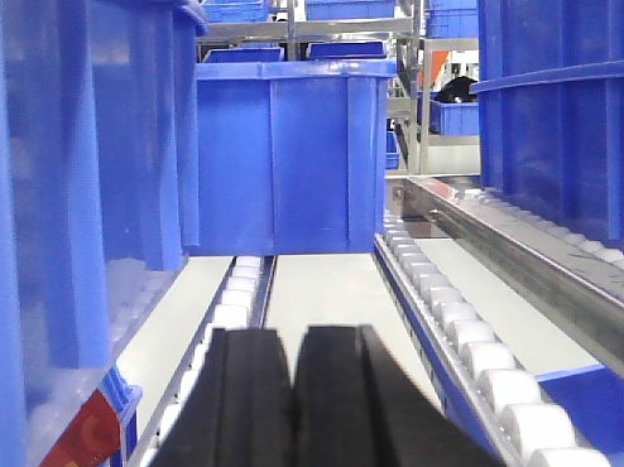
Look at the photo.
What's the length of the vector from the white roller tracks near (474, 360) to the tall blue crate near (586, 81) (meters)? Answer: In the real scene, the white roller tracks near (474, 360) and the tall blue crate near (586, 81) are separated by 0.341 meters, point to point.
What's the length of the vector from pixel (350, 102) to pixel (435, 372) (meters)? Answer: In the real scene, pixel (350, 102) and pixel (435, 372) are separated by 0.250 meters, point to point.
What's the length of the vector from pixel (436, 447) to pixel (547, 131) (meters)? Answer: In the real scene, pixel (436, 447) and pixel (547, 131) are separated by 0.655 meters, point to point.
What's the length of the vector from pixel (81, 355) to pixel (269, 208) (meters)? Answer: In the real scene, pixel (81, 355) and pixel (269, 208) are separated by 0.330 meters, point to point.
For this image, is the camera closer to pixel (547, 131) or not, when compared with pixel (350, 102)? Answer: no
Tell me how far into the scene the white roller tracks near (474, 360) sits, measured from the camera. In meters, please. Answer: Looking through the camera, the white roller tracks near (474, 360) is about 0.382 meters away.
